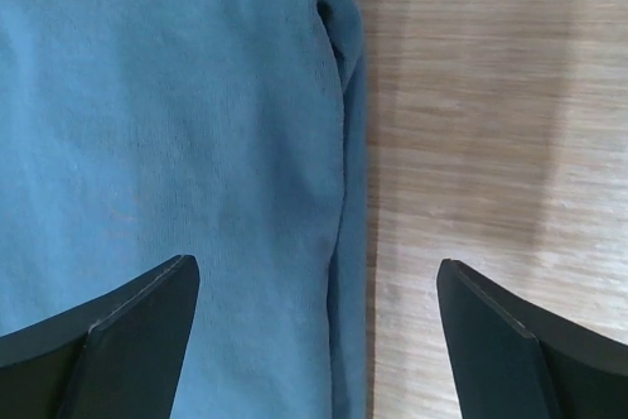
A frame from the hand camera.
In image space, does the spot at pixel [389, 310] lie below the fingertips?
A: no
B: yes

B: yes

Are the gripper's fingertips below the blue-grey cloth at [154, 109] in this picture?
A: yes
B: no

A: yes

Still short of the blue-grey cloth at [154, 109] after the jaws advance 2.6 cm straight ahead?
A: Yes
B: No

A: Yes

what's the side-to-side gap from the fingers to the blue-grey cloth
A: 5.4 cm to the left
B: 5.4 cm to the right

A: 5.4 cm to the left

